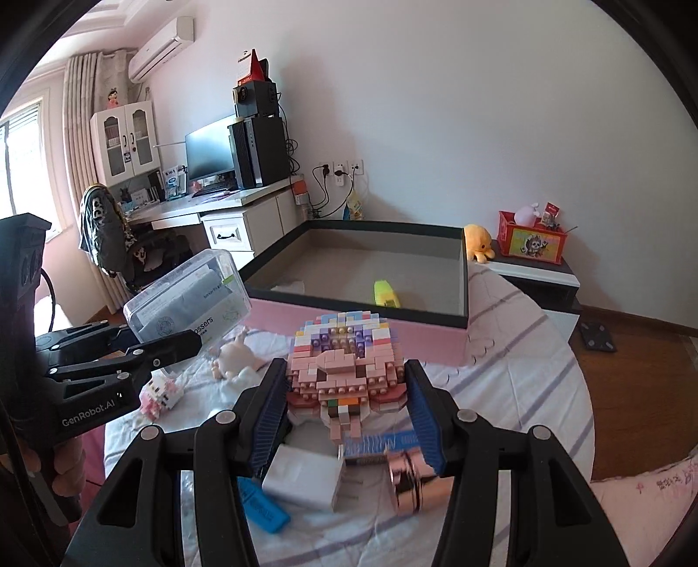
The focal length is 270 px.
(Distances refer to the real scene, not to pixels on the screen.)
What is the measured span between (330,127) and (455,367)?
4.669 ft

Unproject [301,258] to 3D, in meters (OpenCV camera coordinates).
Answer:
(-0.074, -0.071, 0.464)

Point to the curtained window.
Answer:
[26, 144]

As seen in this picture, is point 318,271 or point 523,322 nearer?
point 523,322

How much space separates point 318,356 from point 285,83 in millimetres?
1668

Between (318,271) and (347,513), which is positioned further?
(318,271)

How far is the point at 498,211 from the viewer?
1171mm

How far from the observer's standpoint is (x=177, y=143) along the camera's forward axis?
5.350ft

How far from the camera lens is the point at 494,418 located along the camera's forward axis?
7.21 inches

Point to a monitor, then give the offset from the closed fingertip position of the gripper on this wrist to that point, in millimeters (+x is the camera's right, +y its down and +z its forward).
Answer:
(210,151), offset (-858, -984, 1251)

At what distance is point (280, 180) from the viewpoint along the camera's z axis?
1.336 m

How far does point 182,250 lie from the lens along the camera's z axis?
5.379 feet

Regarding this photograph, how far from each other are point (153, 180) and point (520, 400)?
2.807 m

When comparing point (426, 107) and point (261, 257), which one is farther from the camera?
point (426, 107)

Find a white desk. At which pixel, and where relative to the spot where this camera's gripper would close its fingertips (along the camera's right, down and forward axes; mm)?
(227, 218), offset (-537, -406, 992)

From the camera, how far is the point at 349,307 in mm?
252

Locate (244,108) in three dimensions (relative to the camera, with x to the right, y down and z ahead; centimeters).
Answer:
(-50.1, -96.5, 104.3)

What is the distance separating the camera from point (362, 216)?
1.470 metres

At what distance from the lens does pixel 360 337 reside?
115 millimetres

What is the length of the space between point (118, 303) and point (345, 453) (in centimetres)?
265.5
